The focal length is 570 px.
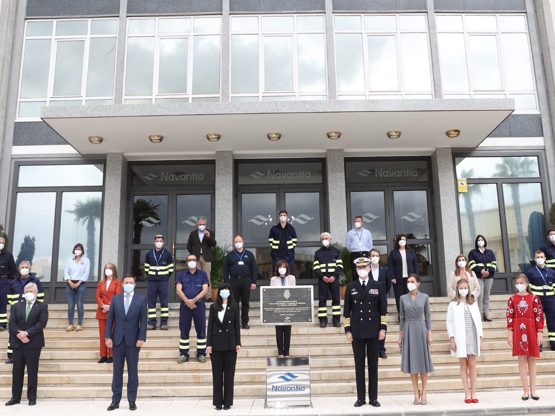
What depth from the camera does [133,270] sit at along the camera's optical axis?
1559 cm

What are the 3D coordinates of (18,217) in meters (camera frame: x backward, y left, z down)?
(-15.69, 6.99, 0.25)

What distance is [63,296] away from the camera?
50.0 ft

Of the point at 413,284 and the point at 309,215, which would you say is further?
the point at 309,215

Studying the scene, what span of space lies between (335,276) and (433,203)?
5.26m

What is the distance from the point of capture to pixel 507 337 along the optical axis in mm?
11397

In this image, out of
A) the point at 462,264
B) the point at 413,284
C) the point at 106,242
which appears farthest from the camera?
the point at 106,242

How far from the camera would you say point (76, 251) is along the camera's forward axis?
1241 centimetres

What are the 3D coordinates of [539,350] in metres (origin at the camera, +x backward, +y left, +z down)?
(-8.91, -4.10, 2.22)

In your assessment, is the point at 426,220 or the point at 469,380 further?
the point at 426,220

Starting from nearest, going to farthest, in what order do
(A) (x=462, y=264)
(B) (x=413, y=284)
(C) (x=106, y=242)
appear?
(B) (x=413, y=284) < (A) (x=462, y=264) < (C) (x=106, y=242)

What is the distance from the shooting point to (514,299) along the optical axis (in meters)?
9.16

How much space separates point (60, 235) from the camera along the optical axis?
1559 cm

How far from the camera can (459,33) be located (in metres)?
16.3

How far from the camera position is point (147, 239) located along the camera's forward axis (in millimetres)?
15865

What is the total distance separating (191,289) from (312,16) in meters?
9.37

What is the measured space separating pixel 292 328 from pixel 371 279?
300 centimetres

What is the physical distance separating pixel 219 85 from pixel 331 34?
3.48 meters

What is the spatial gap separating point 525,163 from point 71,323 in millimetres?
12329

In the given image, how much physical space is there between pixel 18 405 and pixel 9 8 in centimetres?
1180

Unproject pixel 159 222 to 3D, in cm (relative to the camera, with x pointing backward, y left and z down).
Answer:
(-1595, 325, 39)

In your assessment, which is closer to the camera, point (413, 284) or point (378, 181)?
point (413, 284)

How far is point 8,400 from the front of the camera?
31.3ft
